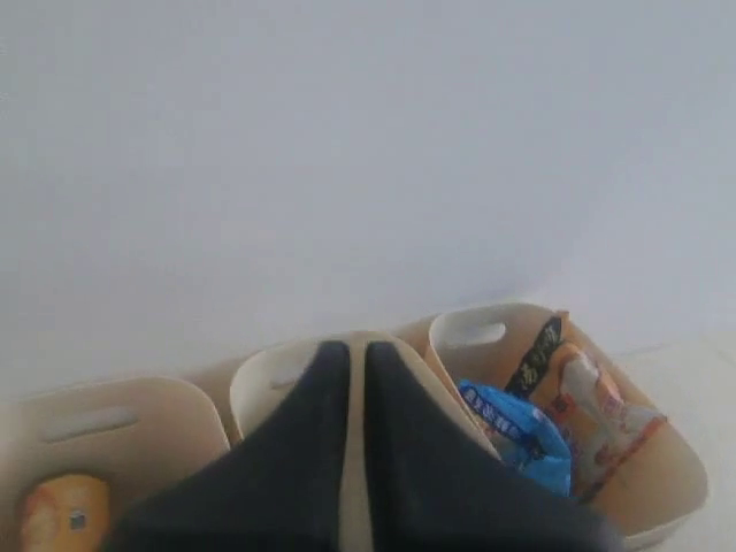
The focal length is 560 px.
depth of the surface at <401, 89> - 40.3 centimetres
the surface at <148, 312> depth estimate - 43.0 centimetres
depth of the surface at <562, 101> - 47.1 centimetres
the surface at <271, 84> z distance from camera - 36.2 centimetres
distance from the surface at <401, 89> to the surface at <562, 101> - 15.3 centimetres
camera-to-surface at <282, 418> distance - 8.4 centimetres
